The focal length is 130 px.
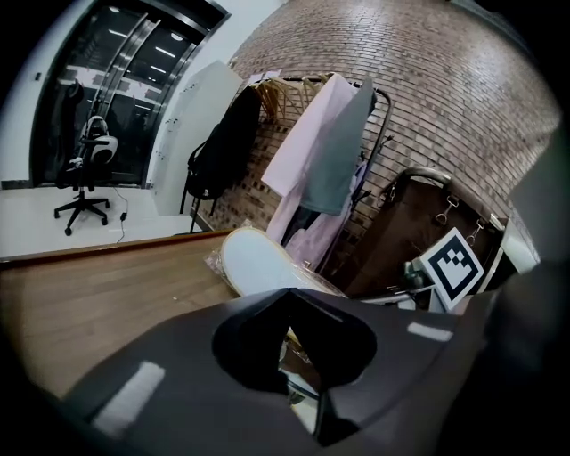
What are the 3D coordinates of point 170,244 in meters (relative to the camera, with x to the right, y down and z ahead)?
(-0.258, 0.041, 0.246)

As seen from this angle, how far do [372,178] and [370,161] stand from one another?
0.23 metres

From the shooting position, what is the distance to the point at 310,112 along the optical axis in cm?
35.3

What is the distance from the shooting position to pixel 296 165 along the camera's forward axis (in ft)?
1.25

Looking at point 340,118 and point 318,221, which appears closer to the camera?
point 340,118

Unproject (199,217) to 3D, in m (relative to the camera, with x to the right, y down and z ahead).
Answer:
(-1.033, -0.104, 1.459)

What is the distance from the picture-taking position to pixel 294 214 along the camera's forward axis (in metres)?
0.57

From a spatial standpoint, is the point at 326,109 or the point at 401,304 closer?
the point at 401,304

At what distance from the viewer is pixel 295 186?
0.41 meters

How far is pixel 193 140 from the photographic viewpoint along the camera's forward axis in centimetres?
112.8

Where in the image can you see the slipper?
[259,263]

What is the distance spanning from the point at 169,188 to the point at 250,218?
1.09 m

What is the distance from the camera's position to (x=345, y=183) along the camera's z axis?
0.35 metres

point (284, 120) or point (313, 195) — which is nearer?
point (313, 195)

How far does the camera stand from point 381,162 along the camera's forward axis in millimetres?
643

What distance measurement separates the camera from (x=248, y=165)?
3.568 feet

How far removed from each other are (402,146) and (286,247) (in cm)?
88.0

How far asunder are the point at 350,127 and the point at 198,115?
1.56 m
